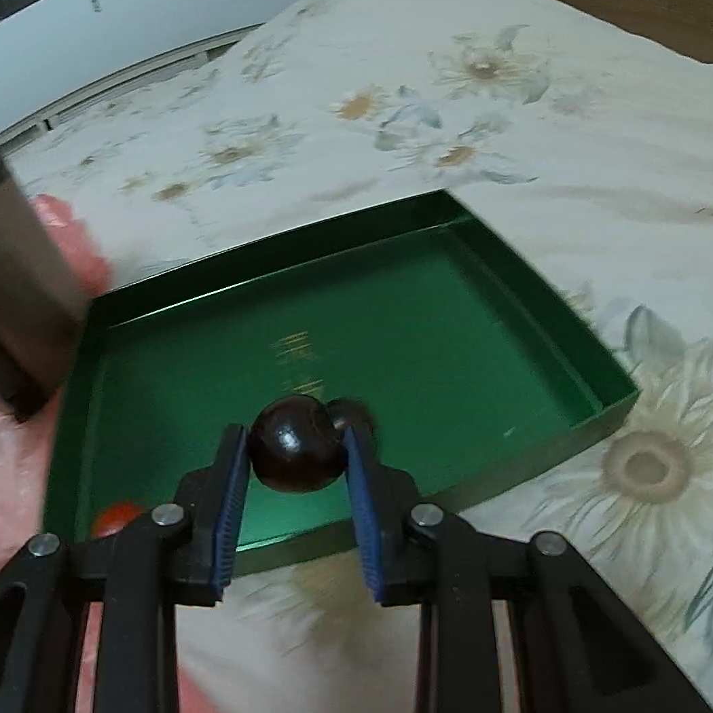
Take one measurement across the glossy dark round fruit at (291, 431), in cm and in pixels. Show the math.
Physical span: about 2.8 cm
Edges: (283, 397), (306, 492)
Span in pixels = sqrt((306 - 283)^2 + (492 - 397)^2) = 98 px
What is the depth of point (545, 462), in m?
0.157
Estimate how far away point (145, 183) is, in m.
0.525
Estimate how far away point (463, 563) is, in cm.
6.2
